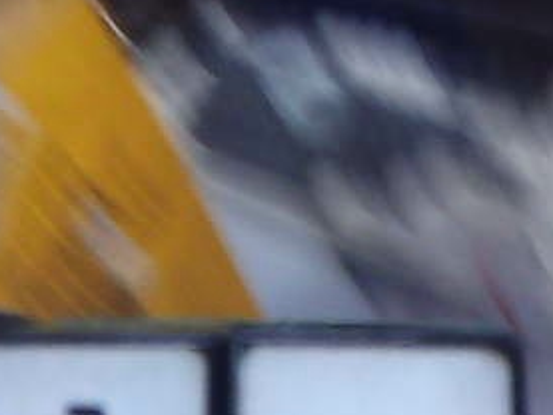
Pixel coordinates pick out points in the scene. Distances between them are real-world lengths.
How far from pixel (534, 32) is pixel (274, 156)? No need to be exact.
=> 9 in
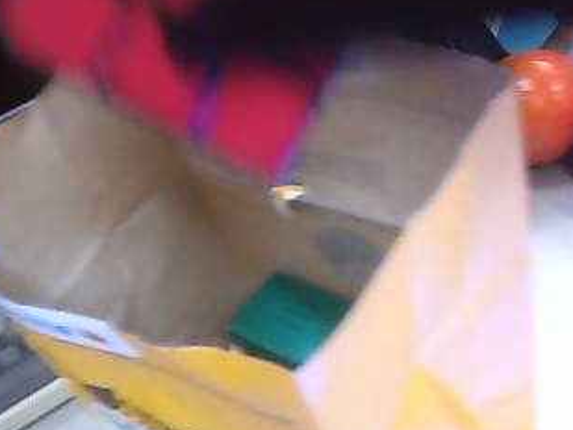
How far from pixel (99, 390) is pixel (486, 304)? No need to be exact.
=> 5 in
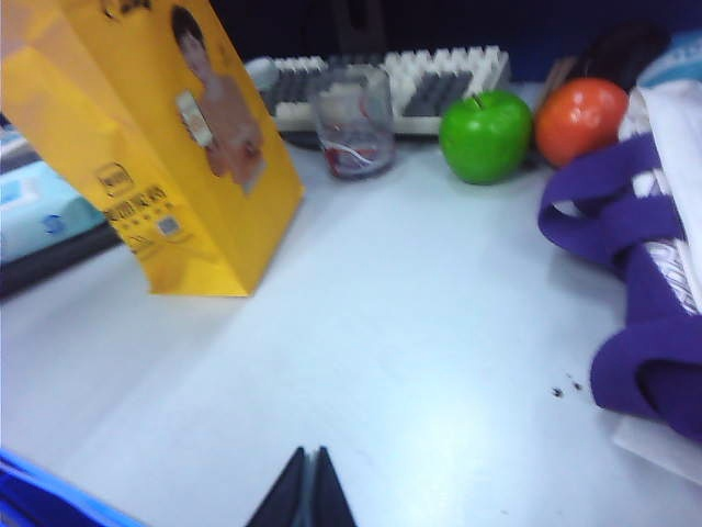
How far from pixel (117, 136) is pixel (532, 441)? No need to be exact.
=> 12 in
